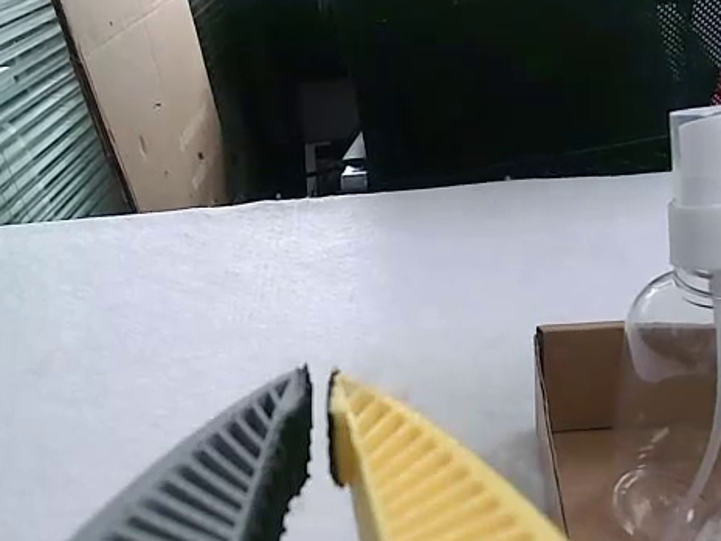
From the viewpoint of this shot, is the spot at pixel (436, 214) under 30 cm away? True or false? false
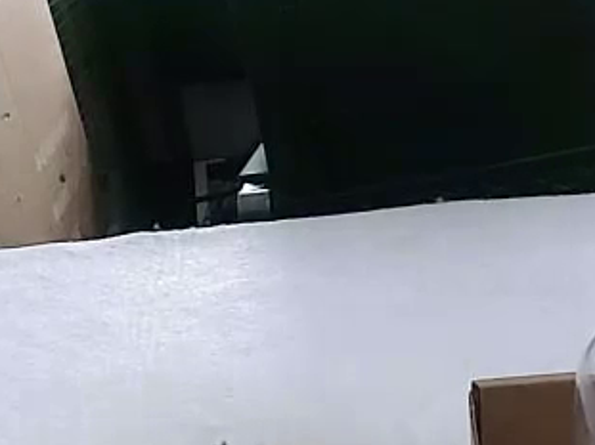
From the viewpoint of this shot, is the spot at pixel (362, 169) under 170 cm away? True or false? true
